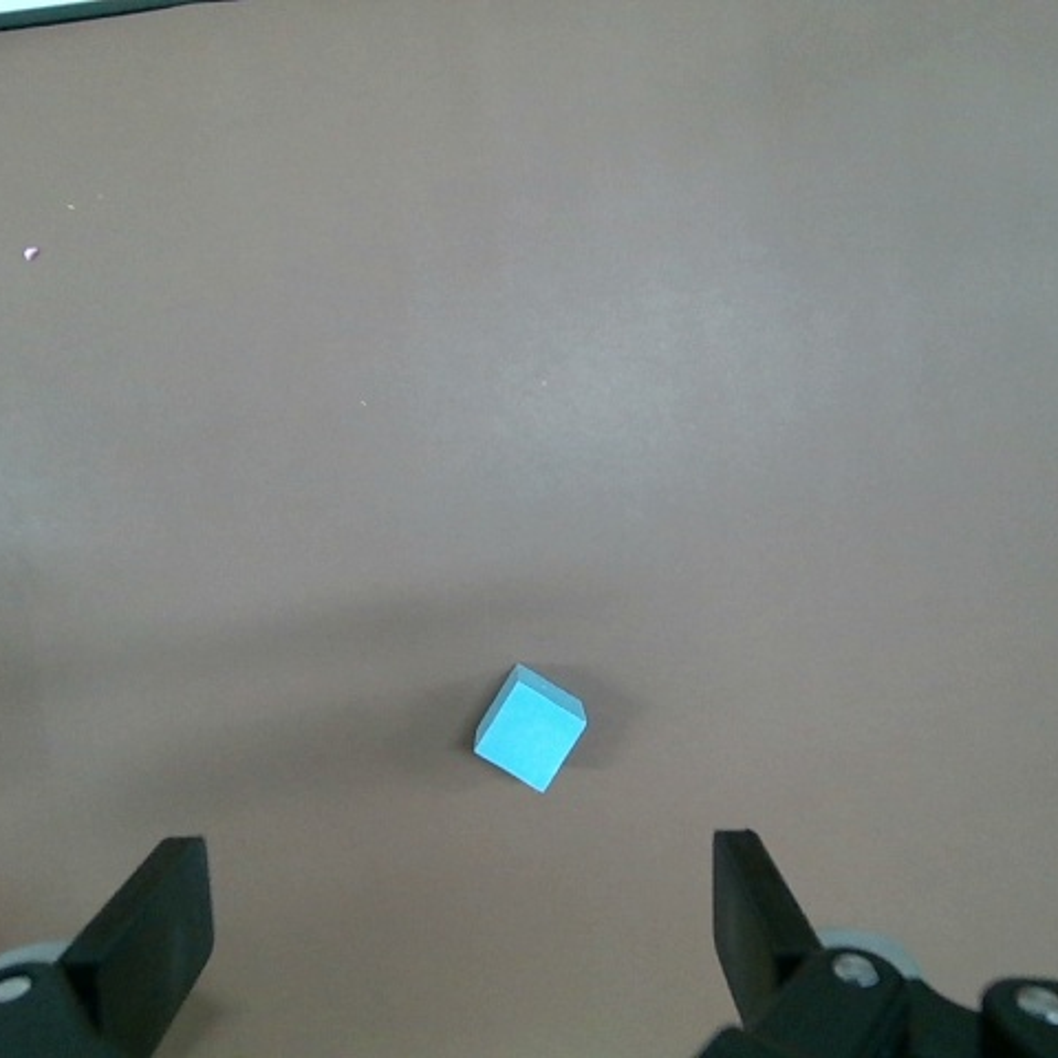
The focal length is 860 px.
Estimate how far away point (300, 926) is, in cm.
67.4
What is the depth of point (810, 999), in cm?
9.9
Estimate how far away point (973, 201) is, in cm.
64.1
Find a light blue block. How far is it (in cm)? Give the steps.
Location: (532, 726)
Endpoints: (505, 769), (556, 686)
Size in the image = √((556 - 505)² + (769 - 686)²) = 97 px
True size ≈ 6.9 cm
Depth = focal length · true size / size in the image = 860 · 6.9 / 97 = 61.2 cm
